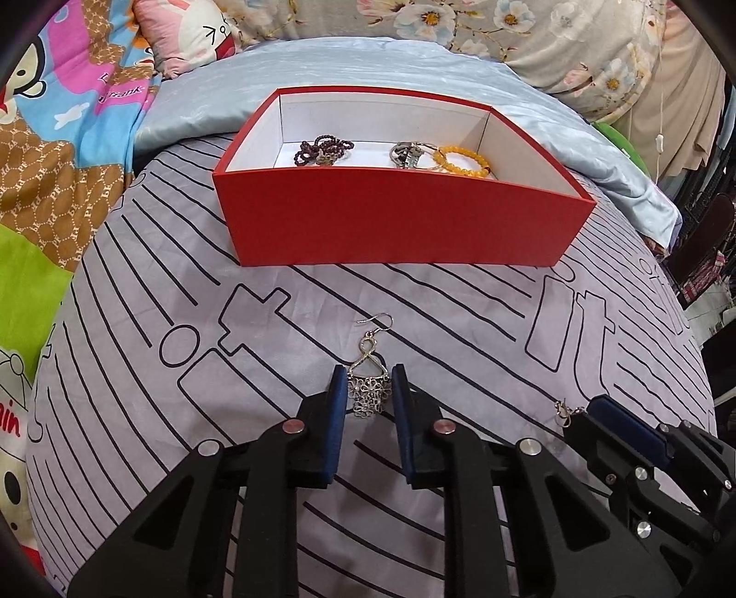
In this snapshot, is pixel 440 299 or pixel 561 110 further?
pixel 561 110

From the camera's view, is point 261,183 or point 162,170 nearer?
point 261,183

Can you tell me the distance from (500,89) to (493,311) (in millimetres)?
683

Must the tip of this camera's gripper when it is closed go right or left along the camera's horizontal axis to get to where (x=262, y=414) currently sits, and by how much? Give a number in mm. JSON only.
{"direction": "left", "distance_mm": 48}

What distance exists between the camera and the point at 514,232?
5.99 inches

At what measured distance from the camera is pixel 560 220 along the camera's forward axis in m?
0.144

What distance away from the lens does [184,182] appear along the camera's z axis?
0.210 metres

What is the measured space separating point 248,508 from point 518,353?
0.490ft

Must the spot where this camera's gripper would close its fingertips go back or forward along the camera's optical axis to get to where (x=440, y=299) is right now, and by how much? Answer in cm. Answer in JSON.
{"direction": "forward", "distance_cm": 2.8}

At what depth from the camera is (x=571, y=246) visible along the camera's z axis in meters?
0.203

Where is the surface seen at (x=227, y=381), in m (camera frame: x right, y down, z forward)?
(-0.068, 0.040, 0.120)

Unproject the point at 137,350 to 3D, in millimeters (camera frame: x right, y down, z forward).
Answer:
(-131, 29, 119)

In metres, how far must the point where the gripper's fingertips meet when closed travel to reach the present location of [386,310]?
0.037

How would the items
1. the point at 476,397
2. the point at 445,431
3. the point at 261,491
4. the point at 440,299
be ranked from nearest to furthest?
the point at 261,491 < the point at 445,431 < the point at 476,397 < the point at 440,299

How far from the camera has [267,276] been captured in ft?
0.517

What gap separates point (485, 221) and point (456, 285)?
4.3cm

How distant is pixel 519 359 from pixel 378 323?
0.083 meters

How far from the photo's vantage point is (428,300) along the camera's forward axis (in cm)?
15.7

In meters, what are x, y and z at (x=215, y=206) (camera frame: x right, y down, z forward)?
(-0.119, -0.072, 0.190)

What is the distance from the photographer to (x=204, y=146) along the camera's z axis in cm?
25.1

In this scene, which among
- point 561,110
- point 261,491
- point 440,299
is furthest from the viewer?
point 561,110

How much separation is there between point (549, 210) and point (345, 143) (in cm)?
19.5

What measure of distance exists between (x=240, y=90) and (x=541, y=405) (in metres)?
0.469

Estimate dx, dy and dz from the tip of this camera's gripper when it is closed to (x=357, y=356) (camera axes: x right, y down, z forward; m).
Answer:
(-0.005, -0.007, 0.006)

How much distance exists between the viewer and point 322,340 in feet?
0.455

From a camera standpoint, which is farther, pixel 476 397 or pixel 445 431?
pixel 476 397

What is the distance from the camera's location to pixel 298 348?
0.443 feet
